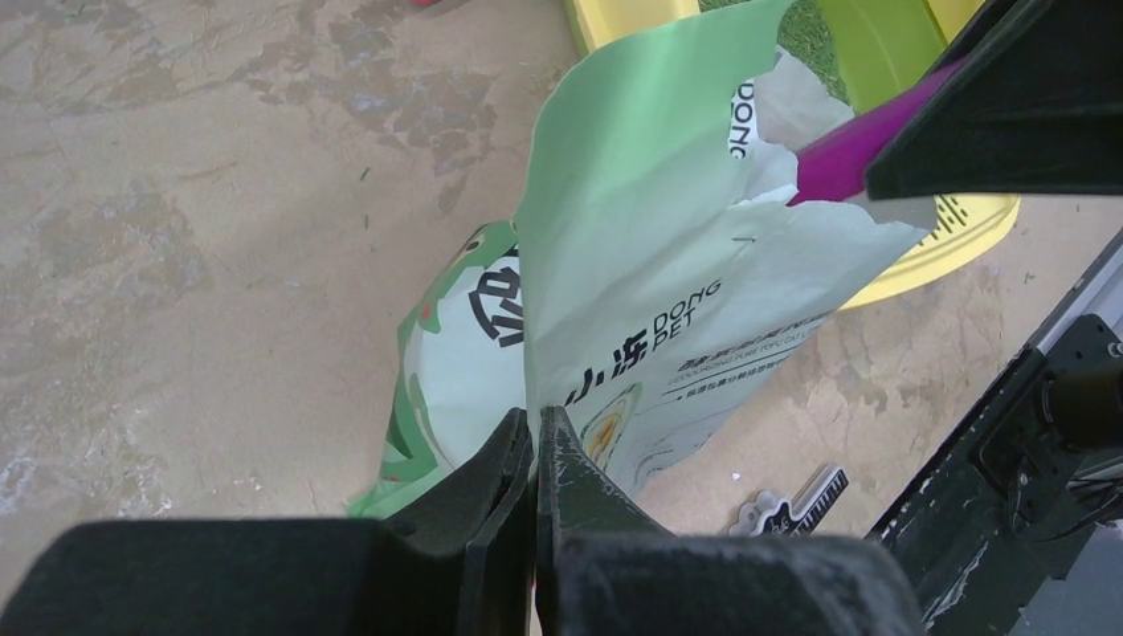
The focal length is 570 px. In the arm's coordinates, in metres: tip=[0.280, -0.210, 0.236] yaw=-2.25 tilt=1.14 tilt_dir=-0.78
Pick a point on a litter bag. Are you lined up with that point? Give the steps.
Litter bag: pixel (668, 281)
Going straight down, the gripper lands at: (479, 465)
Offset right in the image ≈ 0.035 m
Offset up in the image ≈ 0.039 m
Image right, in the arm's axes = (cos(yaw), sin(yaw)) = (cos(-2.25), sin(-2.25)) = (-0.628, -0.778)
Image up, in the arm's axes = (-sin(yaw), cos(yaw)) = (0.778, -0.628)
Move = offset right × image right + offset up × image up = 0.035 × (-0.628, -0.778) + 0.039 × (0.778, -0.628) = (0.008, -0.052) m
Target = tip + move = (0.280, -0.210) + (0.008, -0.052) = (0.288, -0.262) m
Distance to move = √(0.008² + (-0.052)²) = 0.053 m
Lined up (within 0.02 m)? 0.053 ≥ 0.02, so no
